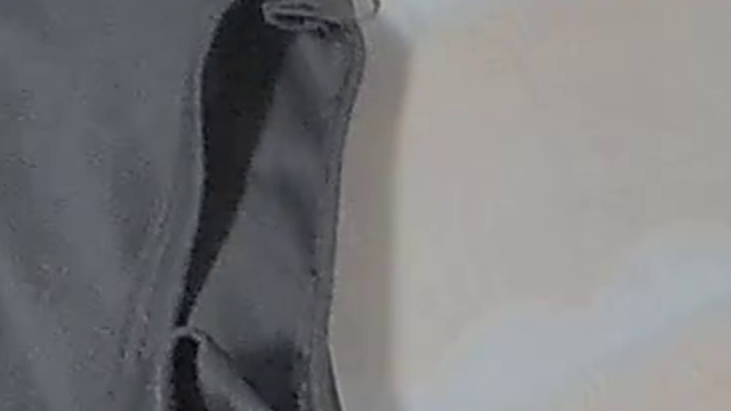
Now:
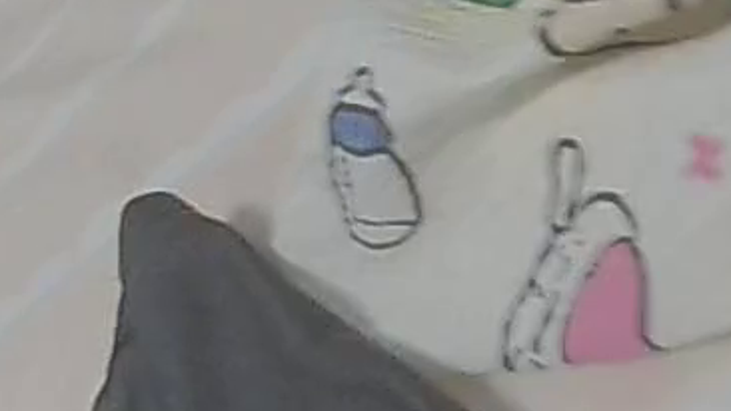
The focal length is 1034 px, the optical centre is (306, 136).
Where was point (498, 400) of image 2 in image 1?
out of view
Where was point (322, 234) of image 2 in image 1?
out of view
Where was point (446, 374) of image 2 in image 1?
out of view
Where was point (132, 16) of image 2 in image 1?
out of view
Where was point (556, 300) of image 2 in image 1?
out of view
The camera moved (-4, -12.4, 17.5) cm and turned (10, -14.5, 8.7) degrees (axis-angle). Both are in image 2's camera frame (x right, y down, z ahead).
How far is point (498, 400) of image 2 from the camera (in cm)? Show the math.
Match in image 1: out of view, so can't triangulate
Estimated depth ≈ 18.0 cm
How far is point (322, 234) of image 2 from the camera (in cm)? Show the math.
Match in image 1: out of view, so can't triangulate
Estimated depth ≈ 20.6 cm
